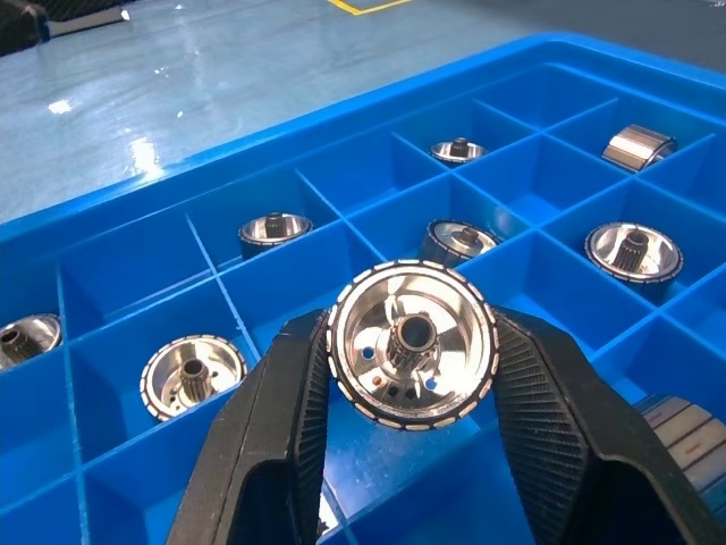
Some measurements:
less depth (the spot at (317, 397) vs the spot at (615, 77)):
the spot at (317, 397)
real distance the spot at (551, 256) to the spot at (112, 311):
18 cm
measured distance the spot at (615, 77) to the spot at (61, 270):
26 cm
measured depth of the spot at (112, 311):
19 cm
